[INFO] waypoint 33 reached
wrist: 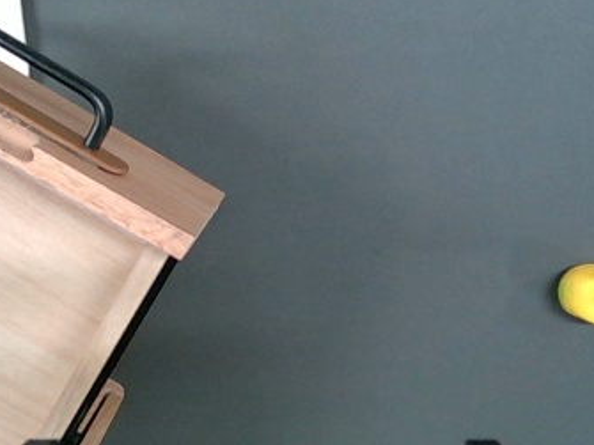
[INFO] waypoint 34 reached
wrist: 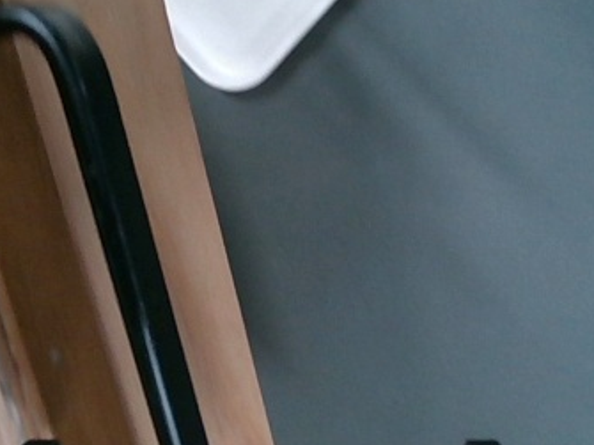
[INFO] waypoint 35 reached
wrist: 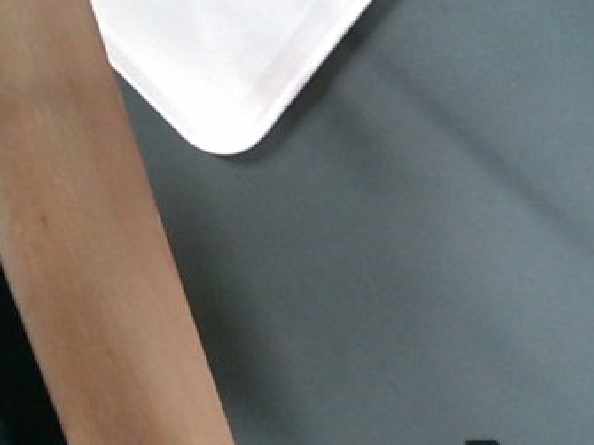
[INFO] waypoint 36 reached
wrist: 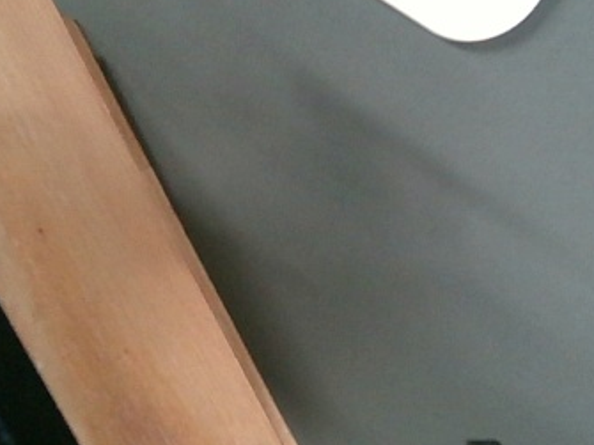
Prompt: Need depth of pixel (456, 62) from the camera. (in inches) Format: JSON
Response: {"estimate_in": 12.9}

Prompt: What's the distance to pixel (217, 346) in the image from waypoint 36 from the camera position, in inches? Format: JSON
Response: {"estimate_in": 8.6}

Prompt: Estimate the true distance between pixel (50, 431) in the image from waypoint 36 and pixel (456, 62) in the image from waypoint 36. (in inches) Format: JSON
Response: {"estimate_in": 10.6}

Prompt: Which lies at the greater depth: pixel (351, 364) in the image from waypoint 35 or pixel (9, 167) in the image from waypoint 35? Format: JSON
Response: {"estimate": "pixel (351, 364) in the image from waypoint 35"}

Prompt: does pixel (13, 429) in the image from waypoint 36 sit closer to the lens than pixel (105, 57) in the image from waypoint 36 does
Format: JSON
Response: {"estimate": true}

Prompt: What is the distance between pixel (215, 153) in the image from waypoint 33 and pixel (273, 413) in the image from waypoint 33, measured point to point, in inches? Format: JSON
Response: {"estimate_in": 11.0}

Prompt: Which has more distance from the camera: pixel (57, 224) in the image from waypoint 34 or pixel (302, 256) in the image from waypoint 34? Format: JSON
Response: {"estimate": "pixel (302, 256) in the image from waypoint 34"}

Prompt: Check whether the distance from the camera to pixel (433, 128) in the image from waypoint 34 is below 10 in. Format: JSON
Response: {"estimate": false}

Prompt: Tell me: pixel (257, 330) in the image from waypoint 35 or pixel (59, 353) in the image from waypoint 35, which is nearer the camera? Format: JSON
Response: {"estimate": "pixel (59, 353) in the image from waypoint 35"}

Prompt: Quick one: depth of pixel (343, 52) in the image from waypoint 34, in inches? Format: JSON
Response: {"estimate_in": 15.2}

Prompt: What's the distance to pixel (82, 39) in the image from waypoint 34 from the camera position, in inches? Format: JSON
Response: {"estimate_in": 5.9}

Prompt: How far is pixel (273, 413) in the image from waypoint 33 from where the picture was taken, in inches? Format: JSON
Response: {"estimate_in": 28.1}

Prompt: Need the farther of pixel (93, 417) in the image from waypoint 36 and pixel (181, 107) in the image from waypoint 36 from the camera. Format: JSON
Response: {"estimate": "pixel (181, 107) in the image from waypoint 36"}

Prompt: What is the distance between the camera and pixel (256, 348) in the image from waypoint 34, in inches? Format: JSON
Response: {"estimate_in": 18.5}

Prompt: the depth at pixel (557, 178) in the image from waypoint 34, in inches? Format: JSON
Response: {"estimate_in": 14.4}

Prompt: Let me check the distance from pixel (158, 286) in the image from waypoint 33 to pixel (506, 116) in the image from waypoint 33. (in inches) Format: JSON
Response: {"estimate_in": 15.0}

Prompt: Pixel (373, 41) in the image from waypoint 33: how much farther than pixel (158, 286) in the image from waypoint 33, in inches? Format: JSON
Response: {"estimate_in": 7.9}

